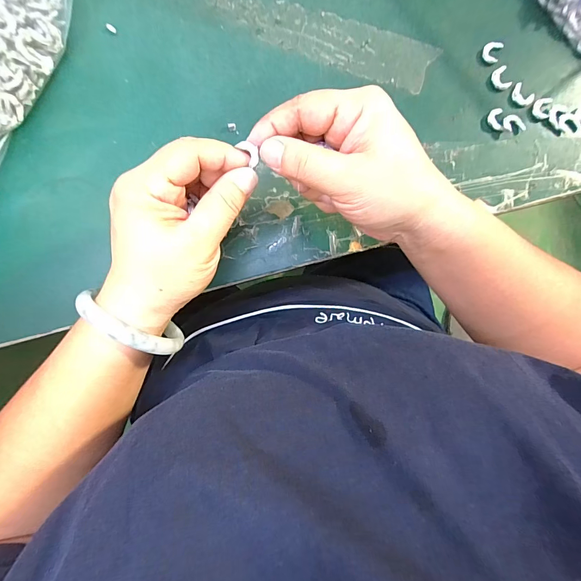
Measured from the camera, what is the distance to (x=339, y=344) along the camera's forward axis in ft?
0.680

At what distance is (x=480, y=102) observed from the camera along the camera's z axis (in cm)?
28.7

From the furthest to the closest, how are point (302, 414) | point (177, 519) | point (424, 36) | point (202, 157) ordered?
point (424, 36)
point (202, 157)
point (302, 414)
point (177, 519)

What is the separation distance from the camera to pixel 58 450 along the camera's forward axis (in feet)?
0.679

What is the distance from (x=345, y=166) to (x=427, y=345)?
0.109 m

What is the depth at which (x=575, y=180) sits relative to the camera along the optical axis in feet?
0.952

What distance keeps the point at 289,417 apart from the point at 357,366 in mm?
47

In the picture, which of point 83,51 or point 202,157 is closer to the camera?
point 202,157

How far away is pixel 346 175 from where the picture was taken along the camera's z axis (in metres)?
0.183

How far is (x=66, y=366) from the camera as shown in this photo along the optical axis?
0.204 meters

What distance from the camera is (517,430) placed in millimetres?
143

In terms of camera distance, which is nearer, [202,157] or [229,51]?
[202,157]

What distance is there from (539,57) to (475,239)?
20.5 centimetres

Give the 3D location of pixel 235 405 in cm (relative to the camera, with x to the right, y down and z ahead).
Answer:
(-2.7, 5.7, 17.3)

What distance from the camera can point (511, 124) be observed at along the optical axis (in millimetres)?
284

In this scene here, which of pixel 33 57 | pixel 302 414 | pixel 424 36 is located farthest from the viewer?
pixel 424 36

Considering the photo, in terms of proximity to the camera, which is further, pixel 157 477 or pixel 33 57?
pixel 33 57

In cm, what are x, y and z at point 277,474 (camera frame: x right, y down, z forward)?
(-0.5, 7.4, 13.8)

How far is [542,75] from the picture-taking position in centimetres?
28.6

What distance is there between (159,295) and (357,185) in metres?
0.123

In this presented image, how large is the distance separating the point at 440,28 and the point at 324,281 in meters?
0.245

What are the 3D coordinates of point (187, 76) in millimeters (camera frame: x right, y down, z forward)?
(-83, -173, 278)

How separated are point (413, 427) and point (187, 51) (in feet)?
1.027
